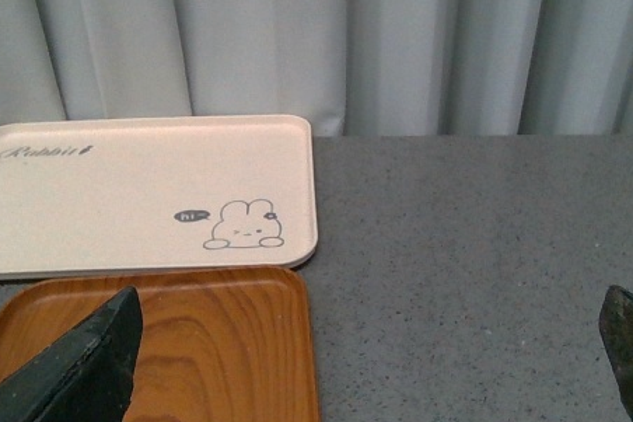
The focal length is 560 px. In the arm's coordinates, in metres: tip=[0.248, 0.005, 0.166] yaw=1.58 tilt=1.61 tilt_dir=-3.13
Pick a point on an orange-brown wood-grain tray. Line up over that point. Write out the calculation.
Orange-brown wood-grain tray: at (221, 421)
Spot straight below the gripper: below the picture
Gap right in the picture ~ -0.071 m
Gap up in the picture ~ 0.145 m
Picture right, in the arm's axes = (cos(yaw), sin(yaw)) = (cos(1.58), sin(1.58)) = (-0.009, 1.000)
Picture up, in the arm's axes = (-sin(yaw), cos(yaw)) = (-1.000, -0.009)
Move = gap right * picture right + gap up * picture up = -0.071 * (-0.009, 1.000) + 0.145 * (-1.000, -0.009) = (-0.144, -0.072) m
New position = tip + move = (0.248, 0.005) + (-0.144, -0.072) = (0.104, -0.067) m
Distance to move = sqrt((-0.144)**2 + (-0.072)**2) = 0.161 m
Lined up to begin with (within 0.02 m)? 0.161 >= 0.02, so no
